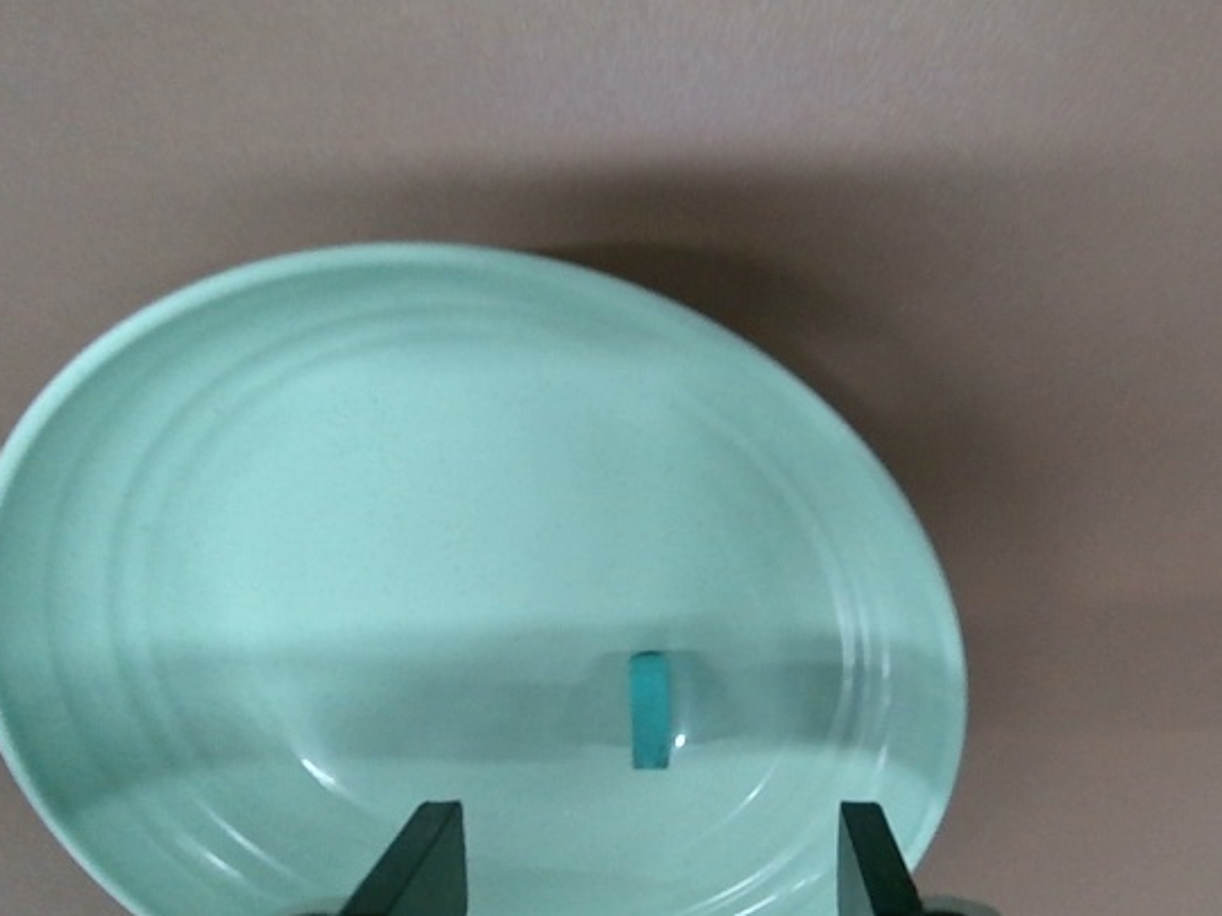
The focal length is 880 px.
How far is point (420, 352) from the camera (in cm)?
16.6
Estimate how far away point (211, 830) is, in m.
0.209
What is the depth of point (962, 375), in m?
0.174
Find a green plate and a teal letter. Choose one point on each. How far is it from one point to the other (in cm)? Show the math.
Green plate: at (316, 522), depth ≈ 18.3 cm
Teal letter: at (656, 708), depth ≈ 19.2 cm
Difference across the image ≈ 8.1 cm
Depth difference = 19.2 − 18.3 = 0.9 cm
Distance = √(difference across the image² + depth difference²) = √(8.1² + 0.9²) = 8.1 cm
